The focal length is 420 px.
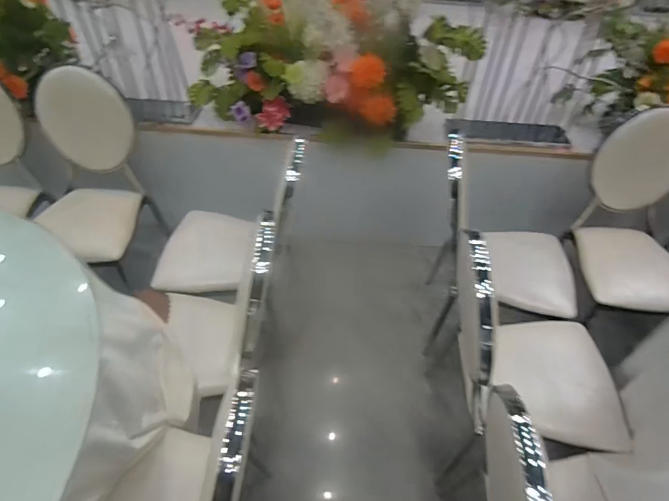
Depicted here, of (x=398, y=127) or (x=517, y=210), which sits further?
(x=517, y=210)

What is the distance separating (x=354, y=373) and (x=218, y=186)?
116.4 centimetres

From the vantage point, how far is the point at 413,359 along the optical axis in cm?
213.5

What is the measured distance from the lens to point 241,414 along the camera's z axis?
65.9 cm

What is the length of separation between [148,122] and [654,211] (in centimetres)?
223.4

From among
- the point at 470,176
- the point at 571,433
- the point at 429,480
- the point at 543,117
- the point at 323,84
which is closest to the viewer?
the point at 571,433

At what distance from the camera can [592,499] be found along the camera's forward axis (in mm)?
1070

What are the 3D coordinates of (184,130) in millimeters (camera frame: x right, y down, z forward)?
(-663, -531, 1875)

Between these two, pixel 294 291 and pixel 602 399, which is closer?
pixel 602 399

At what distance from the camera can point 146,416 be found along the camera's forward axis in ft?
3.65

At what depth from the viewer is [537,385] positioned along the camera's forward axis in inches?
52.12

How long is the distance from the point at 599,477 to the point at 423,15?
1692 mm

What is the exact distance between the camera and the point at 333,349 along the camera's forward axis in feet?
7.28

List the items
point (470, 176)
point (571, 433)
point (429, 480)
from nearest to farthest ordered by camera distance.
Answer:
point (571, 433)
point (429, 480)
point (470, 176)

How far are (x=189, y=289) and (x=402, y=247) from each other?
41.17 inches

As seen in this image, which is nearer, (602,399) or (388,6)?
(602,399)

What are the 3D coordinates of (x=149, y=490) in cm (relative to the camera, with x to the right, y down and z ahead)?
(-46.5, 60.5, 107.3)

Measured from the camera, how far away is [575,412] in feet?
4.05

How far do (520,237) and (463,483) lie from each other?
0.88 m

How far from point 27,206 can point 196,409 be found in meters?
1.21

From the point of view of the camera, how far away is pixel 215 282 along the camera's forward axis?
1718 millimetres

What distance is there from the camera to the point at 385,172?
2.02 meters

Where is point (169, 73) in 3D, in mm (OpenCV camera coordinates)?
(-719, -773, 1853)
